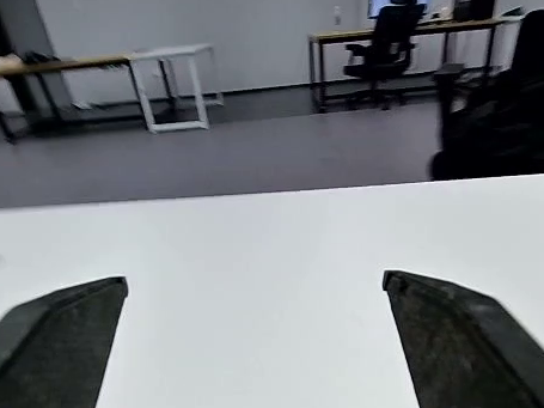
**Question:** In terms of distance from the camera, does the spot at (295, 322) exceed the spot at (390, 293)? Reply YES or NO.
**Answer:** YES

**Question:** how far is it the spot at (295, 322) to the spot at (60, 324)
In cm, please. Roughly is fine. Don't use digits.
**Answer:** twenty-one centimetres

**Question:** In this photo, does the spot at (92, 327) lie less than 4 centimetres from the point the shot was taken from? Reply YES or NO.
**Answer:** NO

**Question:** Tell me how far into the scene the spot at (87, 346) sits, measured from the camera. In cm, please. Roughly is fine. Don't use digits.
**Answer:** eight centimetres

**Question:** i need the depth for the spot at (85, 311)
In cm, please. Roughly is fine. Don't use digits.
**Answer:** eight centimetres

**Question:** Depth estimate for the spot at (471, 318), please. In cm, please. Roughly is fine. Don't use digits.
**Answer:** six centimetres

**Question:** Along the viewing direction, how far away is the spot at (60, 324) in cm? Roughly is fine. Don't use digits.
**Answer:** seven centimetres

